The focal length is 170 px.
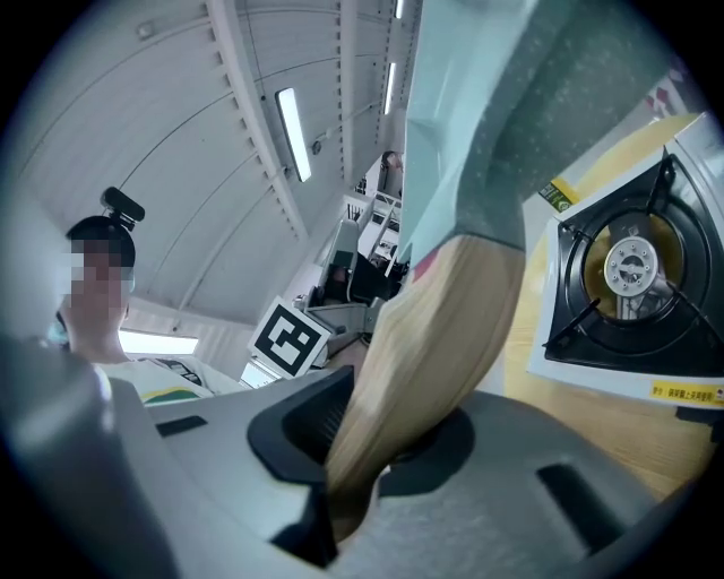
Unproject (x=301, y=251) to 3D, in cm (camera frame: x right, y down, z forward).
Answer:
(-145.3, -79.3, 377.4)

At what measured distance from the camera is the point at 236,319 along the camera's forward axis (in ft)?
8.306

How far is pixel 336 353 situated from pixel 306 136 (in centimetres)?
316.9

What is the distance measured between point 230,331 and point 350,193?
12.499 feet

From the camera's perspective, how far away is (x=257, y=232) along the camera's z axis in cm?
224.5

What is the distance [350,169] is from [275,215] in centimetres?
237.8

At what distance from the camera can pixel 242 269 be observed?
2.268m

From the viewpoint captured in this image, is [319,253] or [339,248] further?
[319,253]

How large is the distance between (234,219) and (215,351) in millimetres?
2117

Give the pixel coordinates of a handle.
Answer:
(430,340)

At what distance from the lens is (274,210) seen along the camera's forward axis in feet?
7.799

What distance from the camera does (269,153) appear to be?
151.1 cm

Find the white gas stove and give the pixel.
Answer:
[634,284]

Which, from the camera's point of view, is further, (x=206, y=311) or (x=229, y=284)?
(x=229, y=284)

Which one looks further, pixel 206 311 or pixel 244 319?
pixel 244 319

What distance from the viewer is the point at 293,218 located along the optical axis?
274.9 centimetres

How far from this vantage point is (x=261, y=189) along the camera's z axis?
1.919 m

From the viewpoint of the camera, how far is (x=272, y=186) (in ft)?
6.756

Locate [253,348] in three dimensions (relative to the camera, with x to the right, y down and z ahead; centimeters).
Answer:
(-11.6, 6.7, 15.5)
